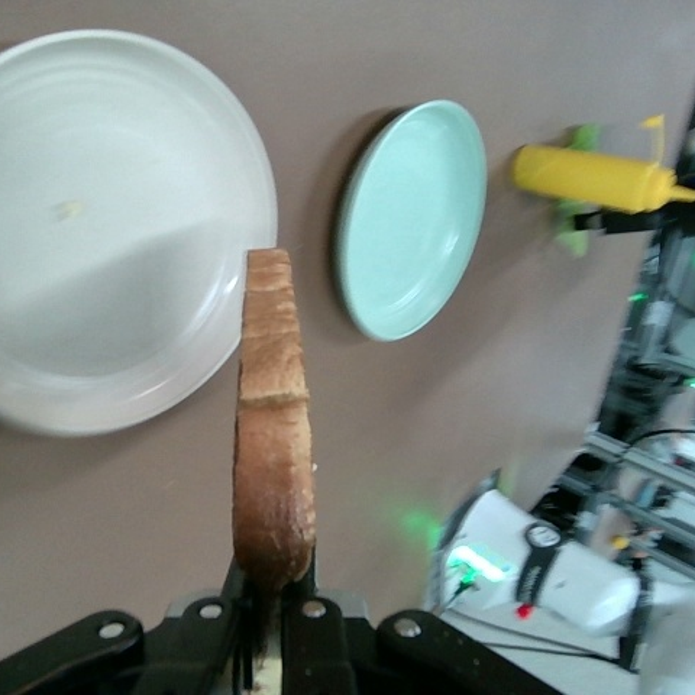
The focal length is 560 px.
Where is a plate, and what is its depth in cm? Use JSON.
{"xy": [84, 194], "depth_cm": 27.3}
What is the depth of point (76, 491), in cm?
35.1
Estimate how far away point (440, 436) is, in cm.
75.5
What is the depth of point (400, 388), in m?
0.622
